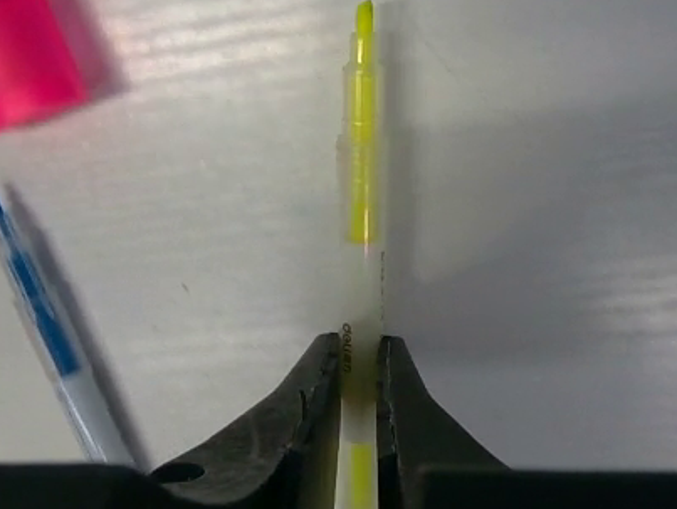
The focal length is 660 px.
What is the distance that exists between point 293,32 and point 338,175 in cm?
3.0

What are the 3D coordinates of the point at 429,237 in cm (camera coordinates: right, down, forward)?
(2.0, -0.4, 14.5)

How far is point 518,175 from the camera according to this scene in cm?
13.8

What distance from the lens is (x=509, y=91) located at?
132 millimetres

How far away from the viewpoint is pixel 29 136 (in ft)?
0.487

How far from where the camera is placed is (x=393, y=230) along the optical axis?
0.145m

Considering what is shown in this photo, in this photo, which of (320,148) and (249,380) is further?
(249,380)

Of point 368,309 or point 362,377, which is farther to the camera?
point 368,309

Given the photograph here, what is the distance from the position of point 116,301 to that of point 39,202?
28mm

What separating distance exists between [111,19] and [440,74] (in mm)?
68

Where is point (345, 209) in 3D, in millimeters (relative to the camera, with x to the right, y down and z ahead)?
(2, -10, 144)

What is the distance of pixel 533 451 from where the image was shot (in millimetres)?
159

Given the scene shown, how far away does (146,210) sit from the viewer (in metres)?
0.151

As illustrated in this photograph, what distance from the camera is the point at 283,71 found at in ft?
0.449

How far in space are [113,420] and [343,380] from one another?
0.082m

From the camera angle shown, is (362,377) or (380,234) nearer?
(362,377)

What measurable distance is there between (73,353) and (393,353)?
0.081 meters

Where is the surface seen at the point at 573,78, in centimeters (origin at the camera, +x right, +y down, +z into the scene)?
(4.7, -3.6, 13.0)

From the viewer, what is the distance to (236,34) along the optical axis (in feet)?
0.445

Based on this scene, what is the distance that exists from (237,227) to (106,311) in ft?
0.130

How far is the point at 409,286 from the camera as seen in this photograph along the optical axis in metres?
0.149
